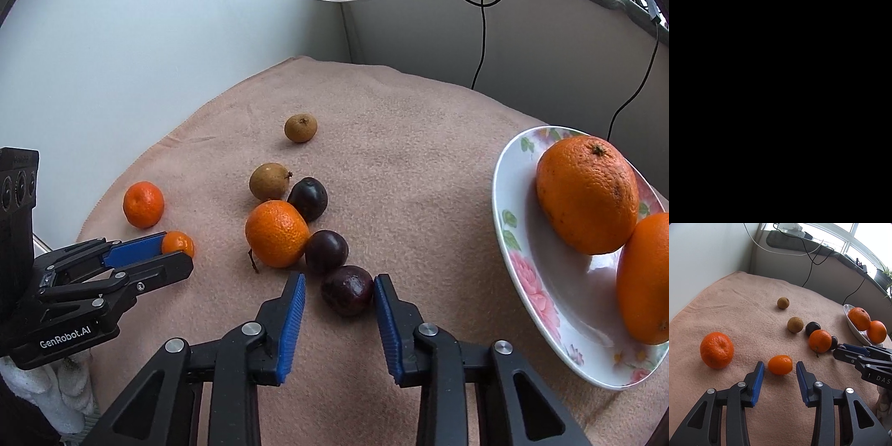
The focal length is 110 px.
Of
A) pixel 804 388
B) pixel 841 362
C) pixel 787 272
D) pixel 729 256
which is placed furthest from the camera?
pixel 787 272

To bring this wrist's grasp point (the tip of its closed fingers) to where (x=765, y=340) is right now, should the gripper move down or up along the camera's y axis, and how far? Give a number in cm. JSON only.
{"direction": "up", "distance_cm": 2.9}

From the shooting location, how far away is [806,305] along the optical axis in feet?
0.821

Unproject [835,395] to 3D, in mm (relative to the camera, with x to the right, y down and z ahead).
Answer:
(42, 46, 62)

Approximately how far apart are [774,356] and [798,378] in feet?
0.156

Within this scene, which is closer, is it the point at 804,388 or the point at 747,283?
the point at 804,388

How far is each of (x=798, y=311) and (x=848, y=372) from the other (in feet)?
0.533

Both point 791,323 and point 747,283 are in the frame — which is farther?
point 747,283

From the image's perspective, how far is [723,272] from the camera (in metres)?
0.234

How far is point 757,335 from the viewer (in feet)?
0.497

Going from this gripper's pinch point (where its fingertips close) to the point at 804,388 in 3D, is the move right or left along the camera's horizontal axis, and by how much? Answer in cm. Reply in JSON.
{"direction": "right", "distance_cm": 2.0}

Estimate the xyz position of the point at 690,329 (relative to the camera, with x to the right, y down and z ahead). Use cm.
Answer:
(-14.4, -0.9, 12.1)

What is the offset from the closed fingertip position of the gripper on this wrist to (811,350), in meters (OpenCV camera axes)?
(0.050, -0.012, 0.030)

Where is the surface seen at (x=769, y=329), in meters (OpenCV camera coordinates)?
(-0.017, -0.007, 0.166)

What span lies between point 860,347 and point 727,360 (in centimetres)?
20.8

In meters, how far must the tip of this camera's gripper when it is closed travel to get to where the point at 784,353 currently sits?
0.018

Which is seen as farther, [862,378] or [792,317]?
[792,317]

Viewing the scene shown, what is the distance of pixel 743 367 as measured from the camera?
0.116 meters

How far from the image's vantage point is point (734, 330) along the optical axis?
0.146 meters

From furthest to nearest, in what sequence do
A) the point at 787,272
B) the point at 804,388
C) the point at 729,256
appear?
the point at 787,272, the point at 729,256, the point at 804,388

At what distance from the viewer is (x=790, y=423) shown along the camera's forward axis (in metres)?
0.082

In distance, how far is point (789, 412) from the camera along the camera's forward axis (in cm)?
9.2

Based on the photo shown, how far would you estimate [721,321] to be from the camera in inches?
5.95

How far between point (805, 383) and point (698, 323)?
0.575 feet

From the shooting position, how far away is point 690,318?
0.134 m

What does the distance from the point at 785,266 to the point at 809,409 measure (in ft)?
1.602

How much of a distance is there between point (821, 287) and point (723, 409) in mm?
533
